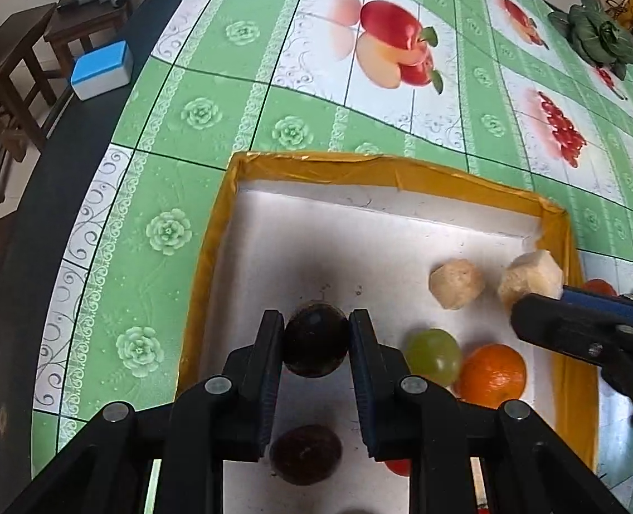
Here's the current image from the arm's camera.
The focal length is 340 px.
The dark round fruit at 316,340 and the blue-white box at 102,69: which one is nearer to the camera?
=> The dark round fruit
What's the z-distance of the spot at pixel 266,3 from the camera?
=> Approx. 0.188 m
what is distance of the spot at pixel 589,112 to the camera
=> Approx. 0.281 m
Tell me how far into the scene the spot at pixel 246,333 sits, measured from the camera.
=> Approx. 0.148 m
What distance separates the blue-white box at 102,69 from the dark round fruit at 316,340?
=> Approx. 0.210 m
